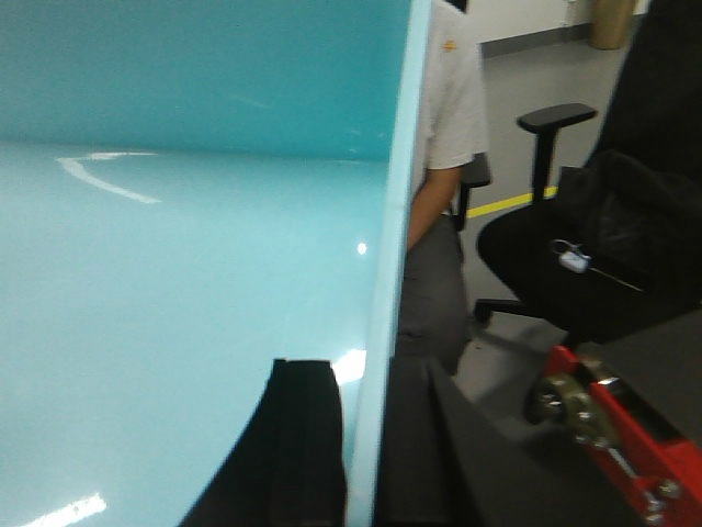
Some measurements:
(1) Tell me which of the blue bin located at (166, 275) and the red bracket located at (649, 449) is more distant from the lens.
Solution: the red bracket
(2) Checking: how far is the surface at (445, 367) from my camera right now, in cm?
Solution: about 100.0 centimeters
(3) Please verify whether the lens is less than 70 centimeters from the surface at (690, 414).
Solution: yes
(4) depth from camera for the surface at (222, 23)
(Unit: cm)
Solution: about 23.9 centimeters
